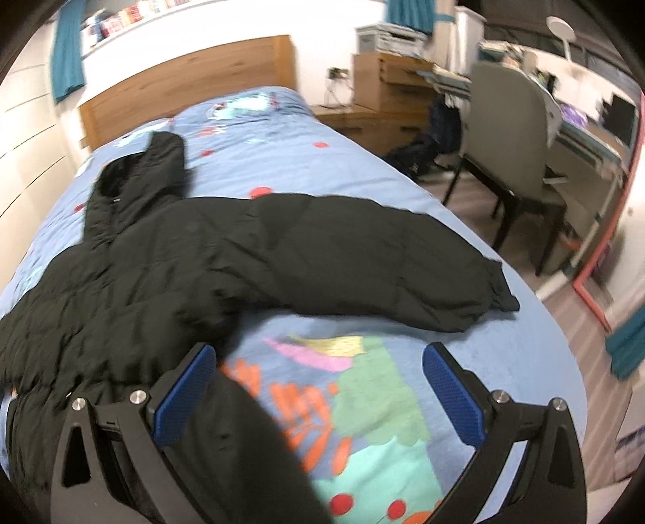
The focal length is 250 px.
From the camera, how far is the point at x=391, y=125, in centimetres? 136.0 centimetres from the camera.
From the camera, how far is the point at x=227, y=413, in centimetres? 15.6 centimetres from the camera.
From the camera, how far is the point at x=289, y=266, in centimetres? 25.6 centimetres from the camera.
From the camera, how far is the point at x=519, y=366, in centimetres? 19.1 centimetres from the camera.
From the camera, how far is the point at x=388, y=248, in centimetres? 26.6 centimetres from the camera.
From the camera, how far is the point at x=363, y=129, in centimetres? 134.8 centimetres from the camera.
